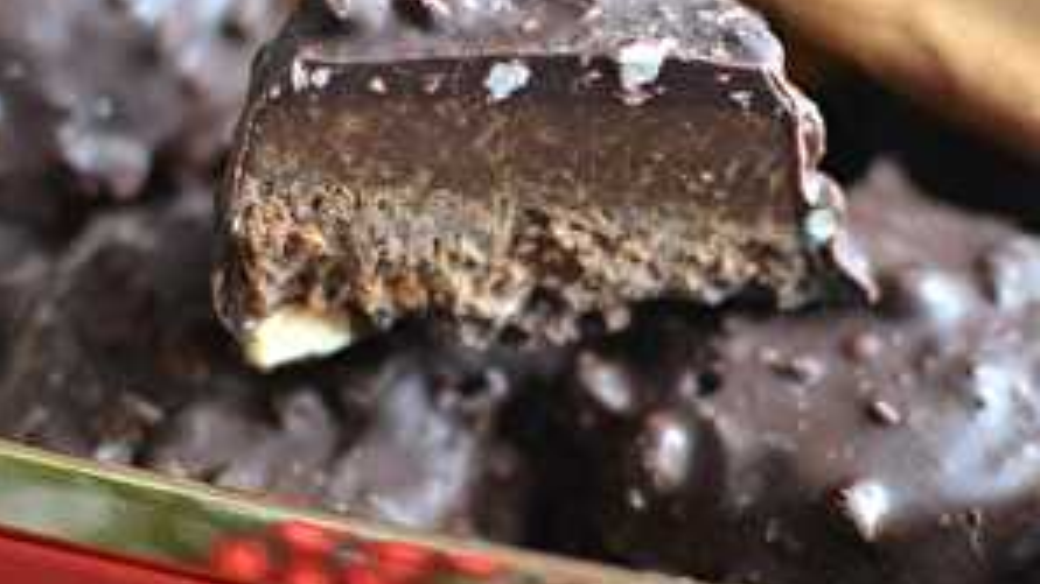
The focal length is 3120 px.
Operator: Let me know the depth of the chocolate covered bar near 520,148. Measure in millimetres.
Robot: 220 millimetres.
